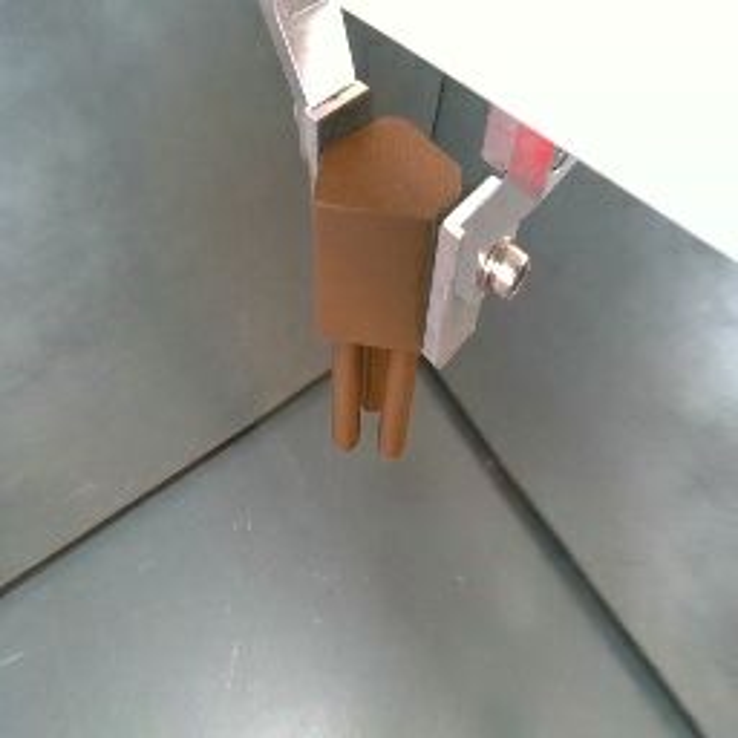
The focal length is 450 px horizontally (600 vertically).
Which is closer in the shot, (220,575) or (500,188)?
(500,188)

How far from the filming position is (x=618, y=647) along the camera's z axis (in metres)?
0.240

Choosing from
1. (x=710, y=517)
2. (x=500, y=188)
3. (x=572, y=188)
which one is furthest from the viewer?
(x=572, y=188)

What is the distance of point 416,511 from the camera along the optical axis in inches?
10.79

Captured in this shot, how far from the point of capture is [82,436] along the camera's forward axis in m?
0.252

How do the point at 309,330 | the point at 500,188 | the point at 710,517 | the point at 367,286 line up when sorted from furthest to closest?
the point at 309,330
the point at 710,517
the point at 367,286
the point at 500,188

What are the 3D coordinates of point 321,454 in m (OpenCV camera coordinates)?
(-0.025, 0.040, 0.291)

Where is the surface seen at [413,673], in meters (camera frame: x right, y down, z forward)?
(0.028, 0.117, 0.233)

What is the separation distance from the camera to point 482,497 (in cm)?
27.9

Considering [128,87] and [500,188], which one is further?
[128,87]

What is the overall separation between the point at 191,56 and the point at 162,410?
0.155 m

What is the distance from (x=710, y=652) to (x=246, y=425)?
263mm

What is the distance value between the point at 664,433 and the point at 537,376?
0.068m

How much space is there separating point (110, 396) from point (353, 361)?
0.166m

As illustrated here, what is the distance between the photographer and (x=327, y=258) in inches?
5.11

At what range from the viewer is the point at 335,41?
0.131 meters

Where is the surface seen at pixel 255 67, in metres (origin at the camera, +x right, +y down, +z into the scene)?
(-0.064, -0.138, 0.272)

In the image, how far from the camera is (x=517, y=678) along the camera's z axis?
0.232 m

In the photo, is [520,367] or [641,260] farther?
[520,367]

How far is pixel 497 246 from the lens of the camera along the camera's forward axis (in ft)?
0.368

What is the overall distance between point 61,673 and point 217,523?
0.093m

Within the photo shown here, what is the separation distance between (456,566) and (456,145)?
20.9cm

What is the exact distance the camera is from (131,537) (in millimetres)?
264
